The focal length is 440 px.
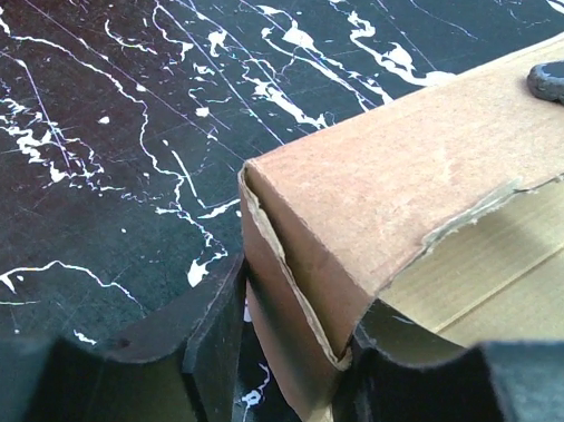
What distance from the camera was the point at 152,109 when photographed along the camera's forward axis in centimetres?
22.4

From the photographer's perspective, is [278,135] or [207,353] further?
[278,135]

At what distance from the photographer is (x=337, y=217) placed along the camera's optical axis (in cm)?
9.1

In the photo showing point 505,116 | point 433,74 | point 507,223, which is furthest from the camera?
point 433,74

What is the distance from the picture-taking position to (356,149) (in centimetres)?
10.5

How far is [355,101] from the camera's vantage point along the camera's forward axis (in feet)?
0.786

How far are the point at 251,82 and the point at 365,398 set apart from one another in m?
0.194

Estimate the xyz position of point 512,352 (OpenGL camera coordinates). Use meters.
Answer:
(0.019, -0.012, -0.035)

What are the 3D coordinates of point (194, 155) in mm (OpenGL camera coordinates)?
(-43, 27, -213)

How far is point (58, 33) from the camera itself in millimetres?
243

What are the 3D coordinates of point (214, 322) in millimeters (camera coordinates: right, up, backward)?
(-15, -24, -94)

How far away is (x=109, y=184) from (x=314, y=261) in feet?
0.465

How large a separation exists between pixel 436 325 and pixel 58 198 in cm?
17.4

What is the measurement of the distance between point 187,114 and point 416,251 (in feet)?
0.557

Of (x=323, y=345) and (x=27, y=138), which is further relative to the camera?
(x=27, y=138)

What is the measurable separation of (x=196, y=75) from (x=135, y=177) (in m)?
0.071

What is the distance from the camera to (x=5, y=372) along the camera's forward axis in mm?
33

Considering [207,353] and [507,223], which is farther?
[507,223]

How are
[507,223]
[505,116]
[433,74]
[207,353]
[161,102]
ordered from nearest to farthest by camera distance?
1. [207,353]
2. [505,116]
3. [507,223]
4. [161,102]
5. [433,74]

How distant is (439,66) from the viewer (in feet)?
0.852

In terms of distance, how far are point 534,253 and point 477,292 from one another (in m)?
0.037

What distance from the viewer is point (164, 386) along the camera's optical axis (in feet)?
0.196

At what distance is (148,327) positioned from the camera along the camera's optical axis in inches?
3.36
